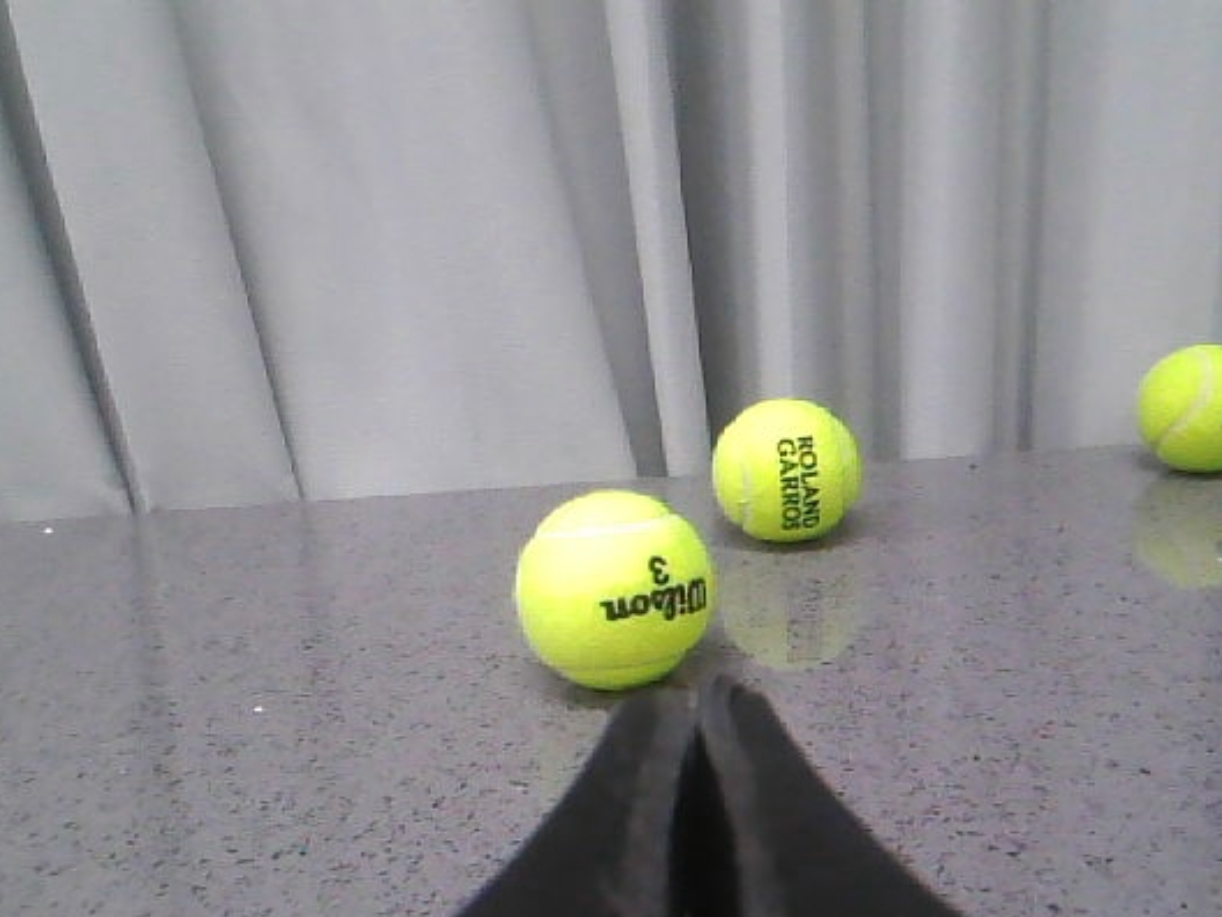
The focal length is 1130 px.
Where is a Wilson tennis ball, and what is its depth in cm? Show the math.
Position in the image: (619, 591)
Opposite edges: (532, 532), (694, 648)
Span in pixels = √((694 − 532)² + (648 − 532)²) = 199 px
Actual span ≈ 6.7 cm
Distance from the camera = focal length × actual span ÷ span in pixels = 1130 × 6.7 ÷ 199 = 38.0 cm
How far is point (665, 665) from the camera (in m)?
0.381
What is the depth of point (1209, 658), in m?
0.385
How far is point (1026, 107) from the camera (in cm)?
62.9
